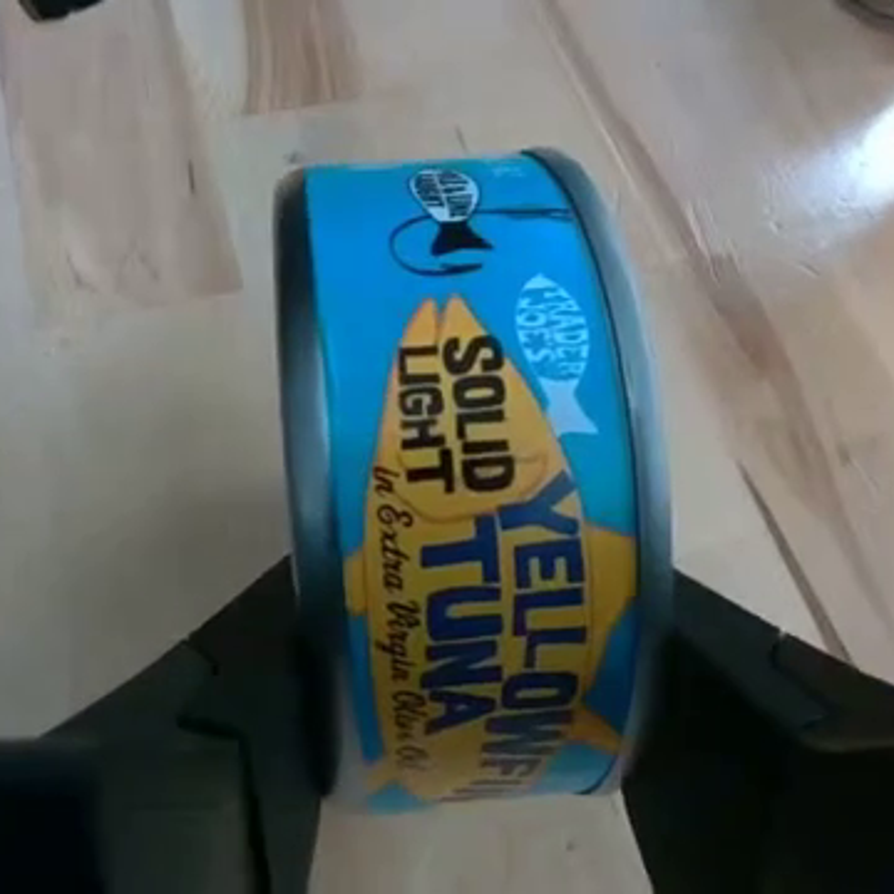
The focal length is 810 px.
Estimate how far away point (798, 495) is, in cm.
16.2
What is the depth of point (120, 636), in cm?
14.1
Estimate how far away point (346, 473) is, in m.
0.072
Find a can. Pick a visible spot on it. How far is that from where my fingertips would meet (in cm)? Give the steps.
Where the fingertips would meet: pixel (477, 578), depth ≈ 10.9 cm
Can: pixel (470, 423), depth ≈ 7.3 cm
Forward = object depth - fingertip depth = 7.3 - 10.9 = -3.6 cm
Right of the fingertips ≈ -0.4 cm
Down from the fingertips ≈ -2.0 cm
Distance = sqrt(forward^2 + right^2 + down^2) = sqrt((-3.6)^2 + (-0.4)^2 + (-2.0)^2) = 4.1 cm
